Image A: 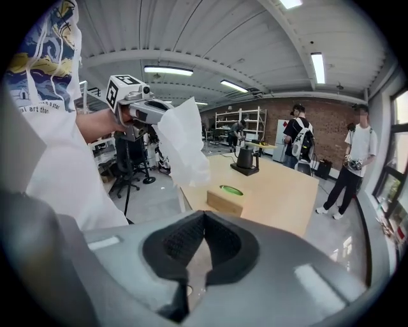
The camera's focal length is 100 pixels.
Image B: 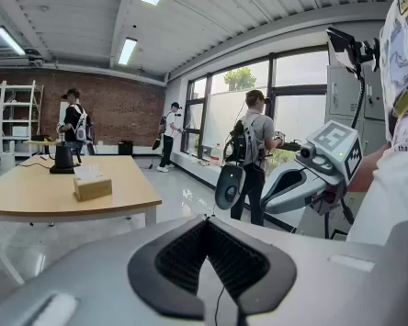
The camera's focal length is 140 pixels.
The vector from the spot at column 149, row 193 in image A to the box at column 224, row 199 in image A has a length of 1.66 m.
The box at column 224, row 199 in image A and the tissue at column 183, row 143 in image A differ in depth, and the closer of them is the tissue.
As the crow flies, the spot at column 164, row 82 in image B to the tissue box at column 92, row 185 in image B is 4.56 m.
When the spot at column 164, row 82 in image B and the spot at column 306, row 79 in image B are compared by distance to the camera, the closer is the spot at column 306, row 79 in image B.
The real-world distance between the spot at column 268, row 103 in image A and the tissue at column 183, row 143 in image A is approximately 4.70 m.
